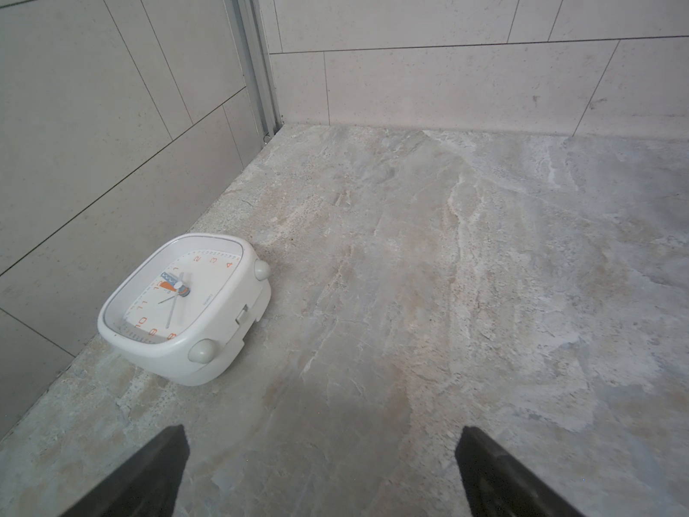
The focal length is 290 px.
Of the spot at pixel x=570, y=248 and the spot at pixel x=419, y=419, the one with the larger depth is the spot at pixel x=570, y=248.
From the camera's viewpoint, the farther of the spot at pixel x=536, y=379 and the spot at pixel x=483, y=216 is the spot at pixel x=483, y=216.
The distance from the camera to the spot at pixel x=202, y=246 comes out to twenty-one centimetres.
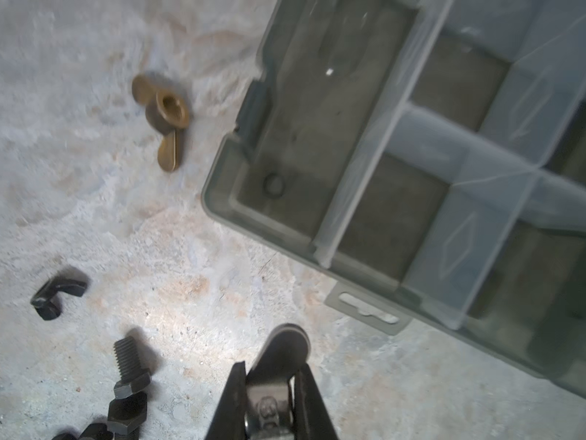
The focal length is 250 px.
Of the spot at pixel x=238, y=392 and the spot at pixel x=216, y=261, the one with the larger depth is the spot at pixel x=216, y=261.
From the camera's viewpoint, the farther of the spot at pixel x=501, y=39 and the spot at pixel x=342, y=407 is the spot at pixel x=342, y=407.
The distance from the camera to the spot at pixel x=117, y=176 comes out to sixteen centimetres.
